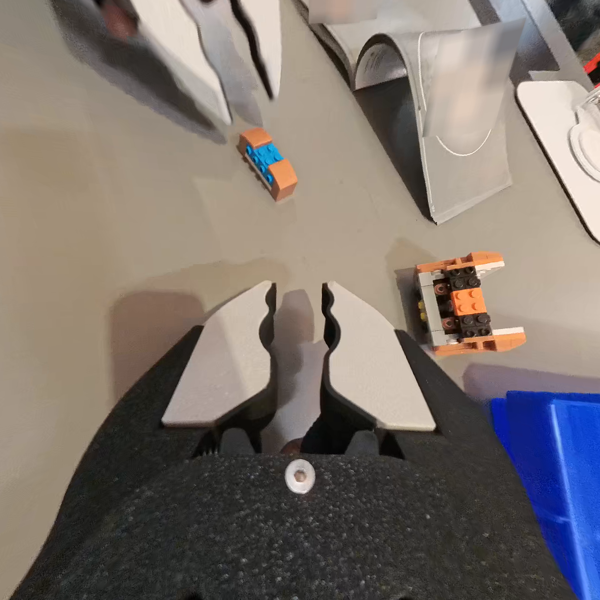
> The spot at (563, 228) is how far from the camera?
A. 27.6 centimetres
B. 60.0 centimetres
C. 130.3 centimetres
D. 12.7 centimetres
A. 27.6 centimetres
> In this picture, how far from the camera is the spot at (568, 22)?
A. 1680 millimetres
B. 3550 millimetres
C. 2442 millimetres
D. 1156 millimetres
C. 2442 millimetres
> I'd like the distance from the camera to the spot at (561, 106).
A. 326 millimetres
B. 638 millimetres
A. 326 millimetres
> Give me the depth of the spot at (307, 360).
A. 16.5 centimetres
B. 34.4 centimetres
A. 16.5 centimetres
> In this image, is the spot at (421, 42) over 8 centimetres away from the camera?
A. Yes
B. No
A. Yes
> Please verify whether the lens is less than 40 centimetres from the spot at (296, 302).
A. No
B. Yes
B. Yes
